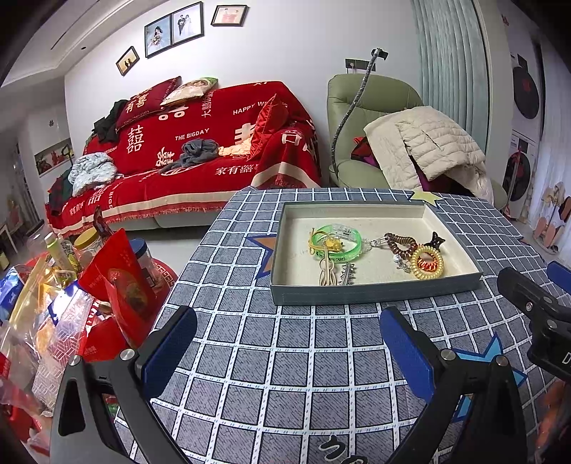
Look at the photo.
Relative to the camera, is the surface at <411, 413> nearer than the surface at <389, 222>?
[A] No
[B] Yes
B
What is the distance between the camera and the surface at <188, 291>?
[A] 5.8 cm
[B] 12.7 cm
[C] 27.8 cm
C
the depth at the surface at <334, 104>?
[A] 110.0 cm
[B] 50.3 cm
A
